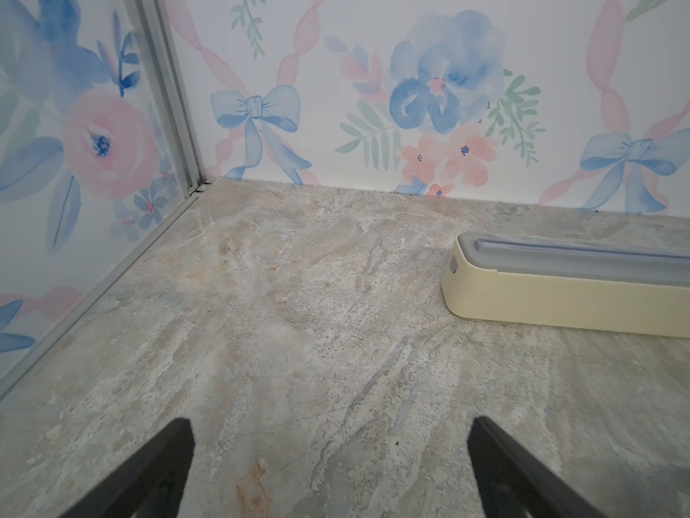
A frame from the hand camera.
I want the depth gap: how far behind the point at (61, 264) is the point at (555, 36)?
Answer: about 2.9 in
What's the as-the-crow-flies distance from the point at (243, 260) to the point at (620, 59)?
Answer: about 20.7 in
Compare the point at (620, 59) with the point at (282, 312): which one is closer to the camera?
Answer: the point at (282, 312)
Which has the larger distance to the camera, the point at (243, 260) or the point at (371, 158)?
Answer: the point at (371, 158)
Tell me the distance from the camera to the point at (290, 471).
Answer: about 7.0 in
